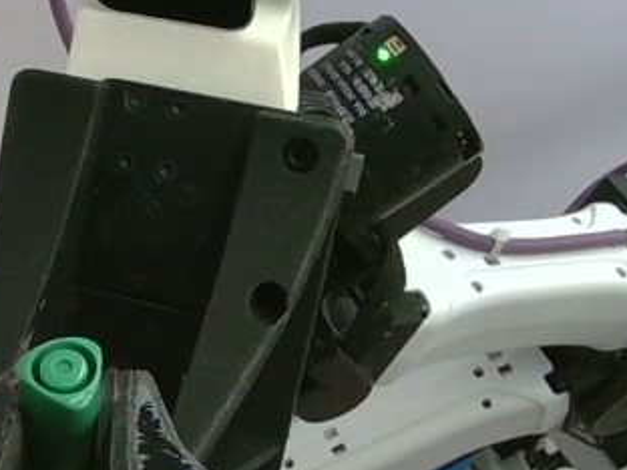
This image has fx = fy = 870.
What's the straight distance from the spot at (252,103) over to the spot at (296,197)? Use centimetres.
3.5 cm.

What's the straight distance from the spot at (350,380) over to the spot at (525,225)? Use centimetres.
15.7 cm.

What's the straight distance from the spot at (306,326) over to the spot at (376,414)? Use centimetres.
32.5 cm.

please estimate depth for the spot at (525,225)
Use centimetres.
45.3 cm.

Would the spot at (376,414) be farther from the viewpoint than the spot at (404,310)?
Yes.

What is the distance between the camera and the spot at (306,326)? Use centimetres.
19.7 cm.

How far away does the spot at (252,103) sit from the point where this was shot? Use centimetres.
21.2 cm.

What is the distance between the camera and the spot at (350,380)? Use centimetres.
33.7 cm.

